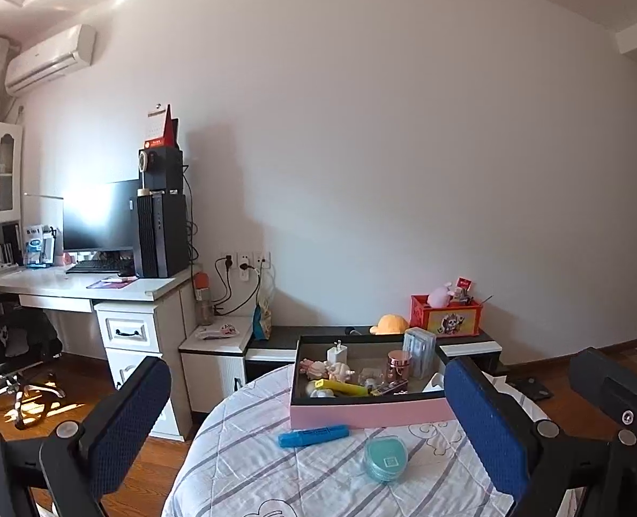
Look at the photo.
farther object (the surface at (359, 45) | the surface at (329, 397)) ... The surface at (359, 45).
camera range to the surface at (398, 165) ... 1.60 metres.
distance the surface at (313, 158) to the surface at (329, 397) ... 1.34 metres.
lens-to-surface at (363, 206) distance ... 1.63 metres.
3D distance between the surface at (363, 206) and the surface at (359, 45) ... 0.89 metres.
